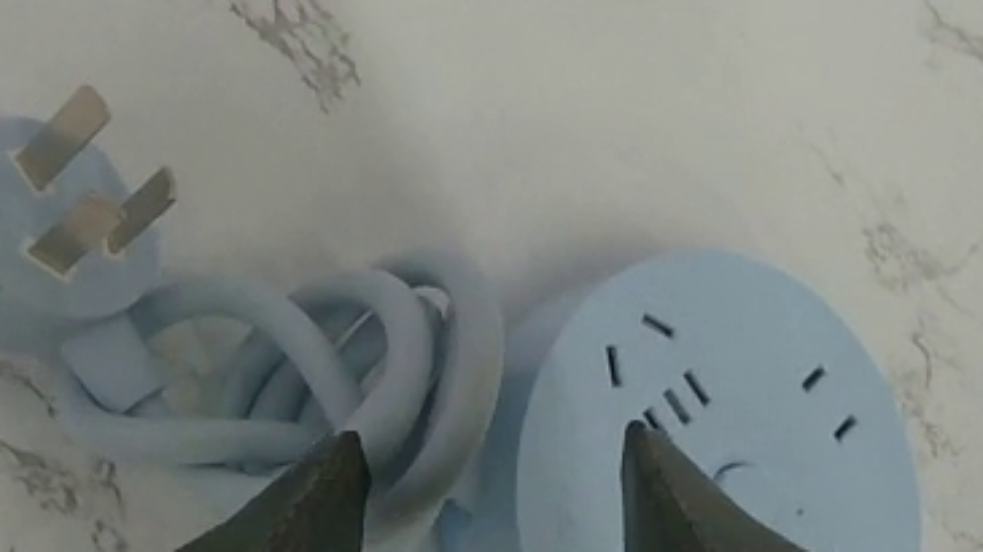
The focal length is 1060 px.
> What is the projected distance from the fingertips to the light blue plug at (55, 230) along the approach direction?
0.038 metres ahead.
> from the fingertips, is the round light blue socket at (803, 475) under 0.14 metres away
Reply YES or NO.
YES
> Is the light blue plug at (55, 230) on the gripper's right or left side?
Left, as far as I can tell.
